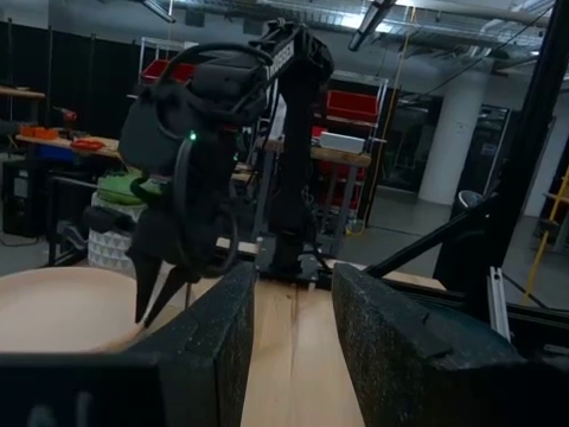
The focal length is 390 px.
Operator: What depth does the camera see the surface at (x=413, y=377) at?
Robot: 0.06 metres
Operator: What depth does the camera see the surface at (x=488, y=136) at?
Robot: 4.86 metres
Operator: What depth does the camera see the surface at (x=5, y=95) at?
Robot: 3.52 metres
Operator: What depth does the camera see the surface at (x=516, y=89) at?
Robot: 4.75 metres
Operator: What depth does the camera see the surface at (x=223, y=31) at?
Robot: 4.86 metres
